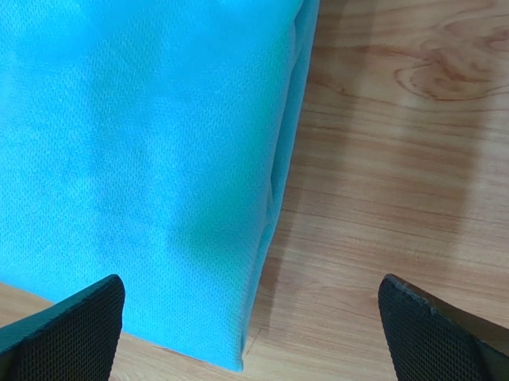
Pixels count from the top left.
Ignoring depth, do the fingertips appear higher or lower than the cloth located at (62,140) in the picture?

lower

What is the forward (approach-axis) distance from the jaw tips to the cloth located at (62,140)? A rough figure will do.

6 cm

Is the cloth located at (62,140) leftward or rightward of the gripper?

left

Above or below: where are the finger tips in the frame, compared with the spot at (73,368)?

above

